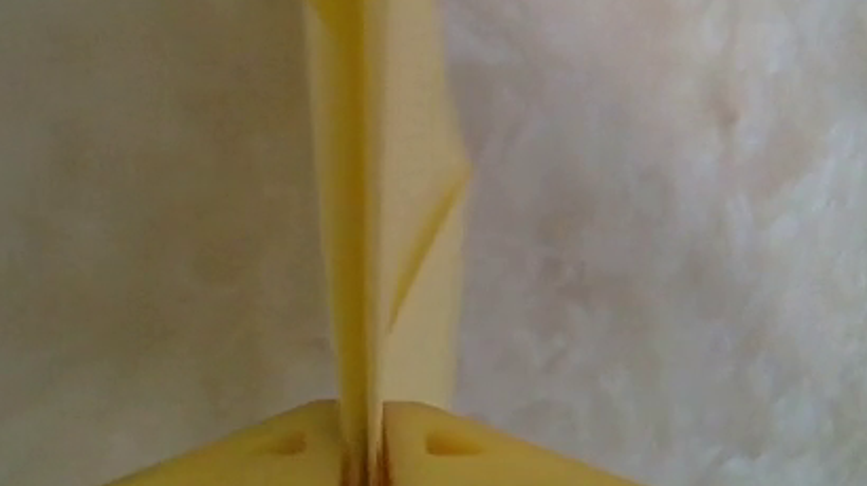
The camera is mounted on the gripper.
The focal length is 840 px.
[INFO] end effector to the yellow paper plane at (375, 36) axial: 7.7 centimeters.
